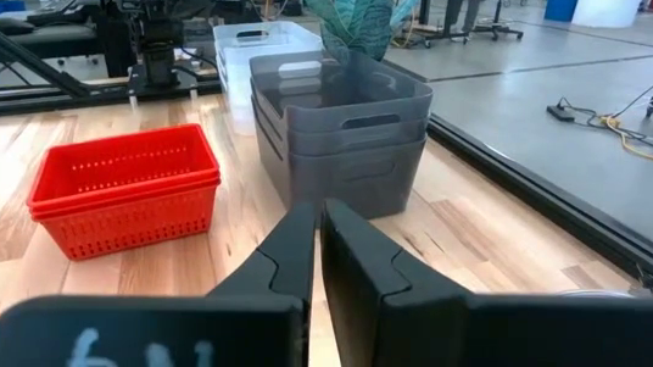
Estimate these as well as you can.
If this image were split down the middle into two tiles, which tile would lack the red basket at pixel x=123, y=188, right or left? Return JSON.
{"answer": "right"}
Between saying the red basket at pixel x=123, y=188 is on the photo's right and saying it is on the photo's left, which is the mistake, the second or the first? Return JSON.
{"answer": "the first"}
